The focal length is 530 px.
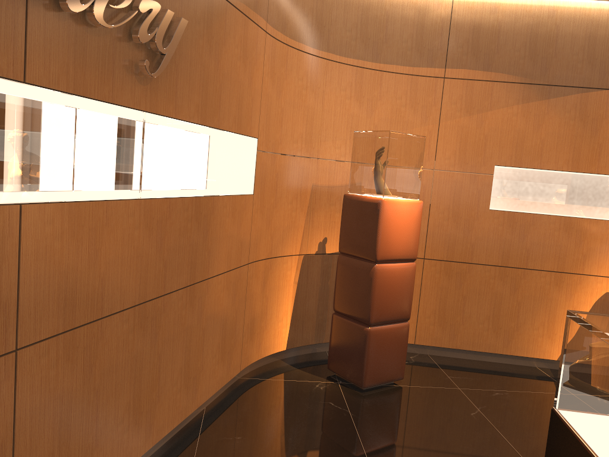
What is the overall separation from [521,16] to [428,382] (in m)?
3.29

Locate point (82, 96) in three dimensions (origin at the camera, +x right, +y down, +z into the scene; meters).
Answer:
(-0.85, -0.51, 2.03)

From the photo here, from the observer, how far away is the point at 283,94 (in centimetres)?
410

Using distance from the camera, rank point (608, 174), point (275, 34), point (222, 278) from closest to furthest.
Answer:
point (222, 278)
point (275, 34)
point (608, 174)

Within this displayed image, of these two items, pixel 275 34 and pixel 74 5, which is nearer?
pixel 74 5

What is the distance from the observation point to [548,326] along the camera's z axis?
490cm

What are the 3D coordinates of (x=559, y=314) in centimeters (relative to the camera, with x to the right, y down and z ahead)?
(236, 80, 489)

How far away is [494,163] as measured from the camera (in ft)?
15.8

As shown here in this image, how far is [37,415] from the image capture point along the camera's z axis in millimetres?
1980

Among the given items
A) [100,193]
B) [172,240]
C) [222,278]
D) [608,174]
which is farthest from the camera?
[608,174]

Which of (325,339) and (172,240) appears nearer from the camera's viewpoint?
(172,240)

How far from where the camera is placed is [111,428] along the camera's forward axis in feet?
8.05

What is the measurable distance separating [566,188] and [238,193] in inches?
121

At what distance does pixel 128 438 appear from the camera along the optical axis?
260cm

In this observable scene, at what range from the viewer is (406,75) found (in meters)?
4.77

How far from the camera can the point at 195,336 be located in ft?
10.5

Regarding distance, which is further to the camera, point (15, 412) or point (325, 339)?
point (325, 339)

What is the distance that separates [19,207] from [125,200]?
60 centimetres

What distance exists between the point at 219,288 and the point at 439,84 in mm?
2810

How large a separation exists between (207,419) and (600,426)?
2451 millimetres

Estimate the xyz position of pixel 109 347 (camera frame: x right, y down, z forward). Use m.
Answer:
(-0.87, 0.53, 2.37)

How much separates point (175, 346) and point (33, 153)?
57.9 inches

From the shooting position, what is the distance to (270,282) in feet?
14.0
